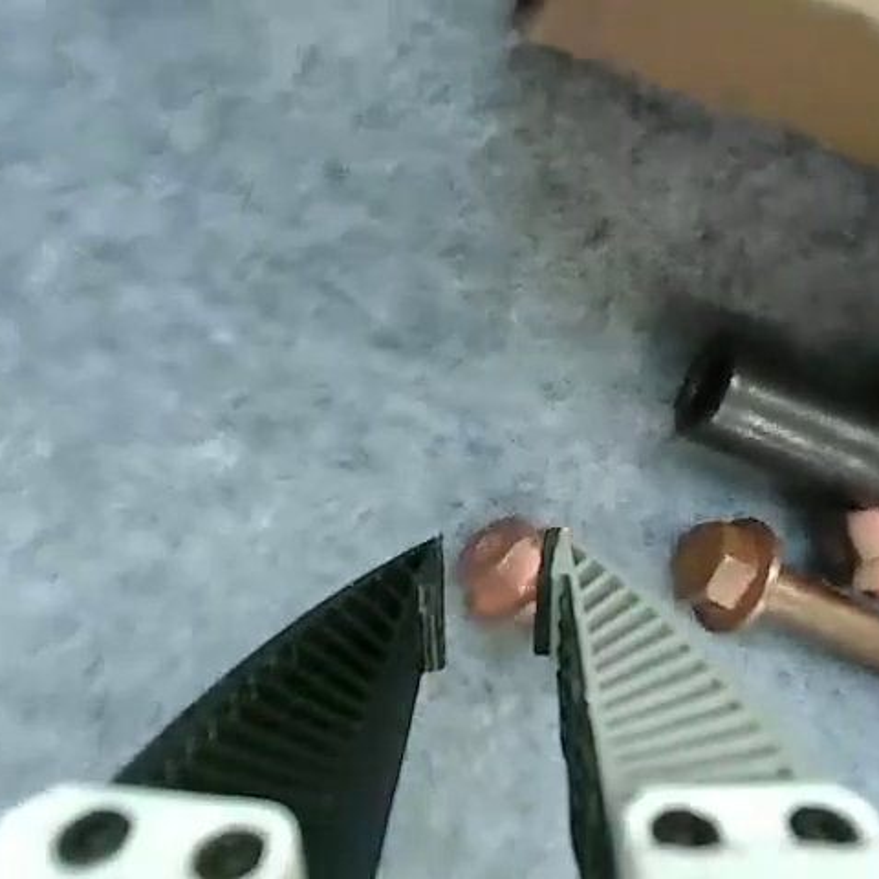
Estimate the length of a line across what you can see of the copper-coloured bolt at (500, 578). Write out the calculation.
True size ≈ 1.6 cm
Edge pixels: (500, 519), (500, 618)
Apparent size = 618 − 519 = 99 px
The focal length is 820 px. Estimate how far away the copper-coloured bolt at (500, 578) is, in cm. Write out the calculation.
Distance = focal length × true size ÷ apparent size = 820 × 1.6 ÷ 99 = 13.3 cm
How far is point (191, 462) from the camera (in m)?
0.131
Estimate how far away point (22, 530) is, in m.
0.133
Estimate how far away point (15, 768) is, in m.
0.146
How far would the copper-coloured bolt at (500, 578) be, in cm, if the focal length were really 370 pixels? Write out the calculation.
Distance = focal length × true size ÷ apparent size = 370 × 1.6 ÷ 99 = 6.0 cm
